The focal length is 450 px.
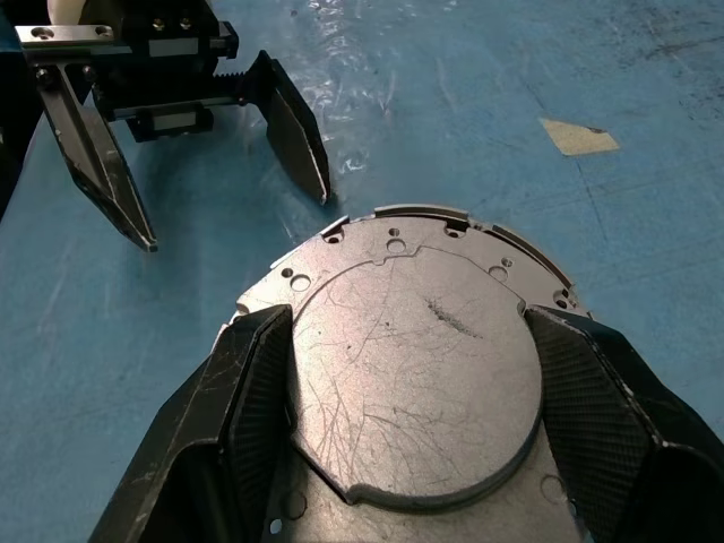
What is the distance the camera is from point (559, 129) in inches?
7.92

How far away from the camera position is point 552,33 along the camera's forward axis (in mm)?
245

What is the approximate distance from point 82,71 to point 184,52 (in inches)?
1.51

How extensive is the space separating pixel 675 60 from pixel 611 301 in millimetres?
156

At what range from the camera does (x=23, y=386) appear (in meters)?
0.159

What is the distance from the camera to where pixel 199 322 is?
0.538 ft

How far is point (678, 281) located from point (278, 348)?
0.448 feet

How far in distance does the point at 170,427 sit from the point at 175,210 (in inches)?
6.07

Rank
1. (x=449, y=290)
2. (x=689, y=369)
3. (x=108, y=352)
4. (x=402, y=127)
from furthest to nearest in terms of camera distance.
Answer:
(x=402, y=127), (x=108, y=352), (x=689, y=369), (x=449, y=290)

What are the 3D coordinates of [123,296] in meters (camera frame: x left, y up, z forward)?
(0.092, -0.009, 0.175)

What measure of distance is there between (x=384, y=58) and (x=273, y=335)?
0.697ft

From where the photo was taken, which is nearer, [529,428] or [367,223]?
[529,428]

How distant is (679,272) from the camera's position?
149 mm

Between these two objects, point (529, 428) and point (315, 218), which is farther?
point (315, 218)

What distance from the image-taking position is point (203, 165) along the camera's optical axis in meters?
0.214

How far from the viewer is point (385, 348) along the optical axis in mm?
93

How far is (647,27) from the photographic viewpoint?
23.7 cm

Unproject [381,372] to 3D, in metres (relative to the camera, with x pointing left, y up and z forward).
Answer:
(-0.005, -0.020, 0.090)

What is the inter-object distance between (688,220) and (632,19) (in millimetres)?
148

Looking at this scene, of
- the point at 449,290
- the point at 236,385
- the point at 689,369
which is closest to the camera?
the point at 236,385

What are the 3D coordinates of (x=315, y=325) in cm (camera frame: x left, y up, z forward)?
(0.9, -1.1, 10.0)

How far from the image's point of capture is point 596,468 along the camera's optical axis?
0.236 ft

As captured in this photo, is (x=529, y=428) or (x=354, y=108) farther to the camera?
(x=354, y=108)
